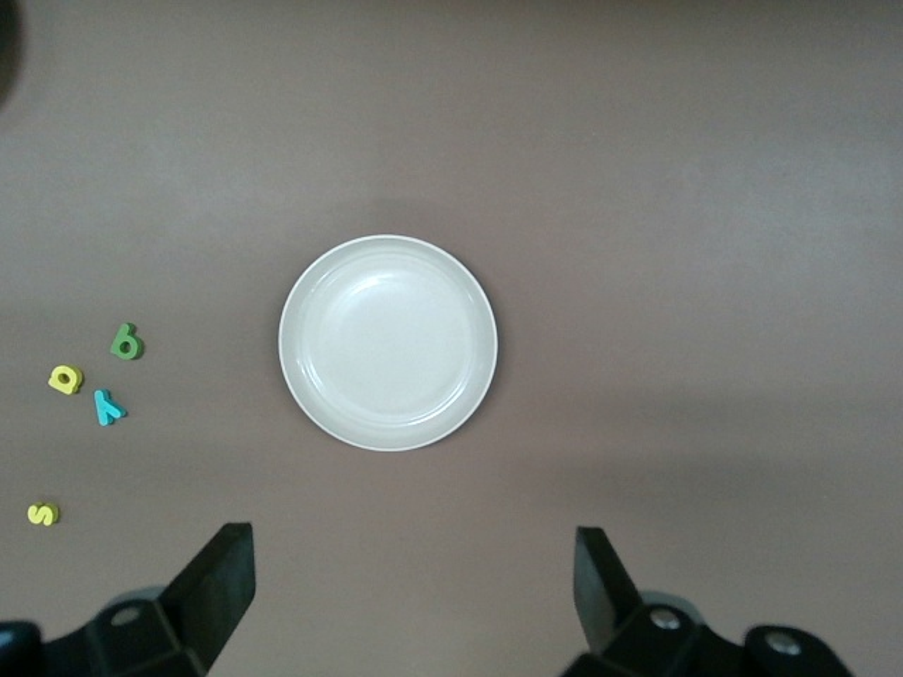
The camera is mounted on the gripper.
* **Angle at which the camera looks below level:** 84°
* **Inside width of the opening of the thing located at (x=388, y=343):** 188 mm
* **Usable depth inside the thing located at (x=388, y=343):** 19 mm
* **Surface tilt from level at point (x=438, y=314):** 2°
